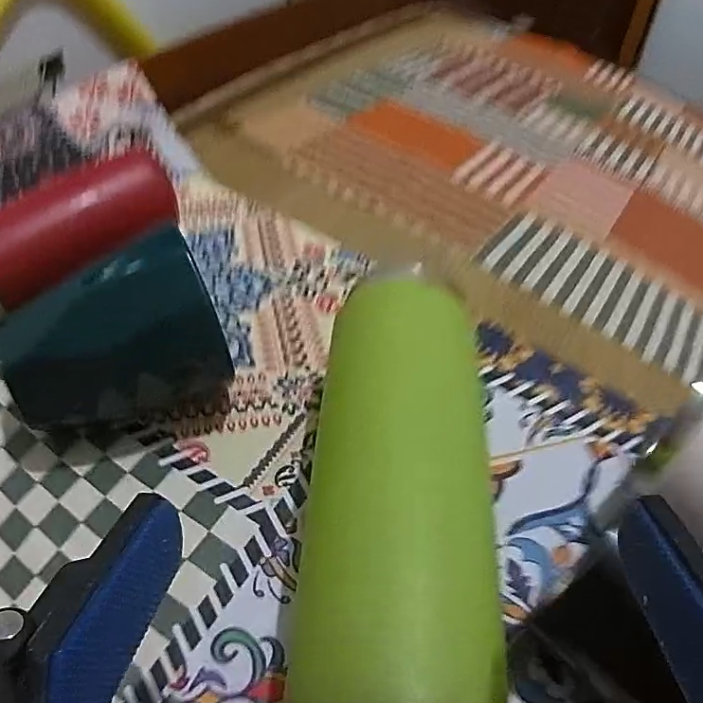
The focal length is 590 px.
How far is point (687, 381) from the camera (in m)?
0.54
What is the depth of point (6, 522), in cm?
18.9
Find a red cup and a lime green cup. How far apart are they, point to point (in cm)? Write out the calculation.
Red cup: pixel (65, 232), depth ≈ 23.8 cm
Lime green cup: pixel (397, 516), depth ≈ 15.9 cm
Offset across the image ≈ 18.4 cm
Depth offset = 23.8 - 15.9 = 7.9 cm
Distance = √(offset across the image² + depth offset²) = √(18.4² + 7.9²) = 20.0 cm
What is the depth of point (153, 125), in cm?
60.1
